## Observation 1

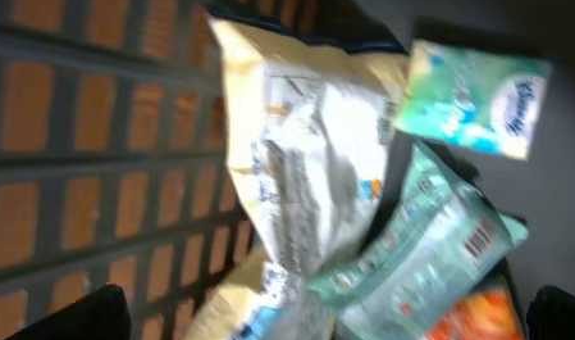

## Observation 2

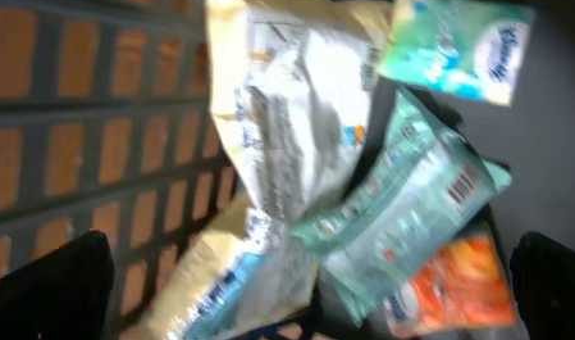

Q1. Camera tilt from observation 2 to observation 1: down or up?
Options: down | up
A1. up

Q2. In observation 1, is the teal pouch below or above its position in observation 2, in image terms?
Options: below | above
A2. below

